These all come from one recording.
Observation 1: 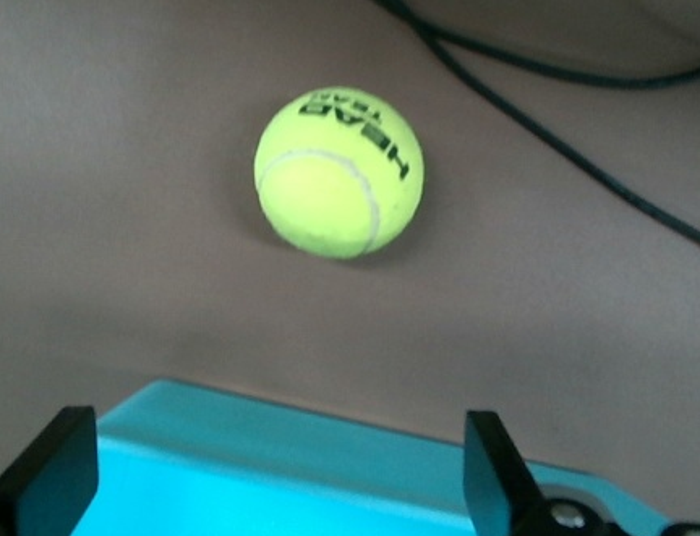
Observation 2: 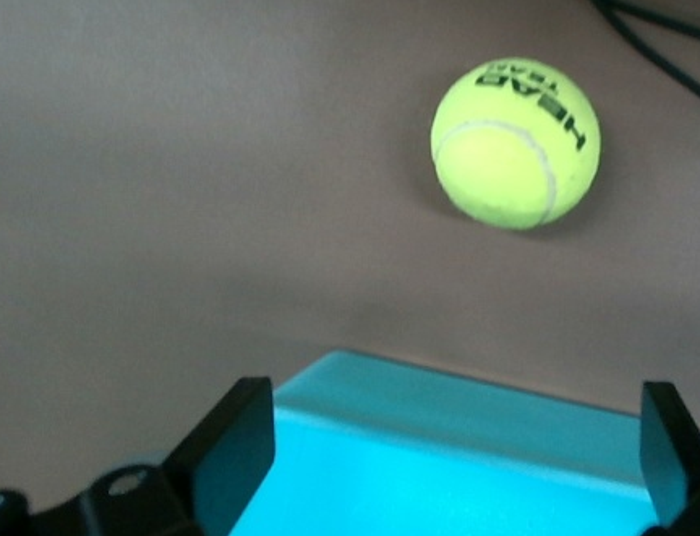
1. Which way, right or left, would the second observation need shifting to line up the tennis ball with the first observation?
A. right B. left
B. left
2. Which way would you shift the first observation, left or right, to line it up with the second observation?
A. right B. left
A. right
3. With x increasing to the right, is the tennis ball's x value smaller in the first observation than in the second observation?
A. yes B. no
A. yes
